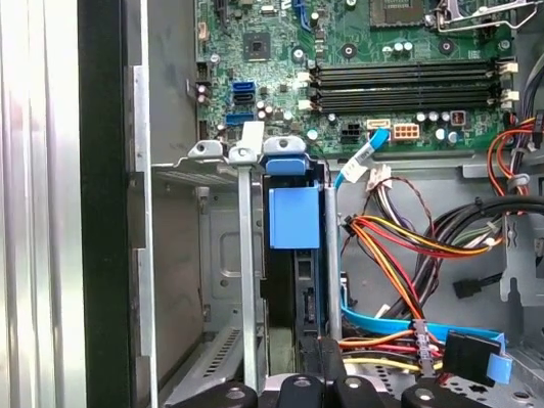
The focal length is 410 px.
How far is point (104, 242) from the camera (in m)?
0.162
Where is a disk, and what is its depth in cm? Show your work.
Pixel: (295, 219)
Edges: (294, 188), (294, 248)
Apparent size = 248 - 188 = 60 px
Physical size ≈ 2.6 cm
Distance from the camera = focal length × physical size / apparent size = 410 × 2.6 / 60 = 17.8 cm
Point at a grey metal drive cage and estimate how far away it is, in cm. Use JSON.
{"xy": [222, 259], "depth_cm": 33.1}
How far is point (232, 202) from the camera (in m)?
0.331
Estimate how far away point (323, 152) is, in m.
0.315
